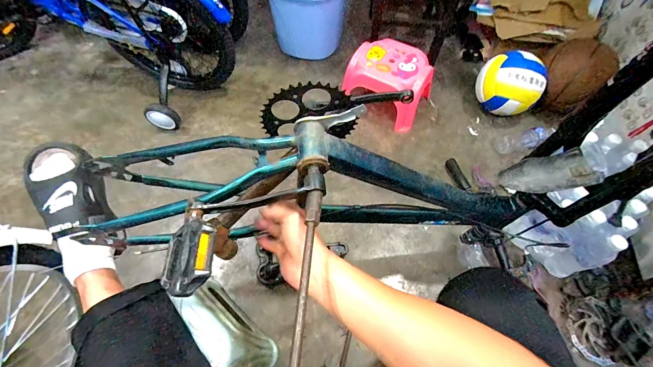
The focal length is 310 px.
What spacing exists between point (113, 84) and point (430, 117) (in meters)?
1.19

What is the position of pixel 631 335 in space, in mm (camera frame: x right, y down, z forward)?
(743, 370, 762)

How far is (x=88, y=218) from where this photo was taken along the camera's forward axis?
0.59 m

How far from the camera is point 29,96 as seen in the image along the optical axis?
1.12m

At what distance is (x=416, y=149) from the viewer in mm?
1062

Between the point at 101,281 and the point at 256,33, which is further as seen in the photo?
the point at 256,33

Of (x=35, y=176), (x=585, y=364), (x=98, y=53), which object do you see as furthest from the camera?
(x=98, y=53)

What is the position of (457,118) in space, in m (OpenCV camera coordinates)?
(0.472, -0.234, 1.130)

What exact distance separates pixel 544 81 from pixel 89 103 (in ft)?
5.04

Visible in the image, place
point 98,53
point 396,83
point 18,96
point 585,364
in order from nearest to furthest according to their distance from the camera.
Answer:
point 585,364 < point 396,83 < point 18,96 < point 98,53

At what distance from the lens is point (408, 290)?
0.84 metres

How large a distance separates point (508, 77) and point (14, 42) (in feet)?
6.15

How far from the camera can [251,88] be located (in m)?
1.17

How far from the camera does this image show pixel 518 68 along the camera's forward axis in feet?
3.16

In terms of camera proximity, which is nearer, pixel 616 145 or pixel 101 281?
pixel 101 281

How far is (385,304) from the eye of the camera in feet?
1.10

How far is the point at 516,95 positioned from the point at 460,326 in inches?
37.65

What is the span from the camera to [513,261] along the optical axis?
838 mm

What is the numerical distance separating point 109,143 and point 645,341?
1602mm

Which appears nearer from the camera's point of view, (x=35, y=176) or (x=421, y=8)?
(x=35, y=176)

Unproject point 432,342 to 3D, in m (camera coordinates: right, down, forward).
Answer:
(0.100, 0.150, 0.295)

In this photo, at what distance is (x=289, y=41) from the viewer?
121.2 centimetres

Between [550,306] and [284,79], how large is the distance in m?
1.08
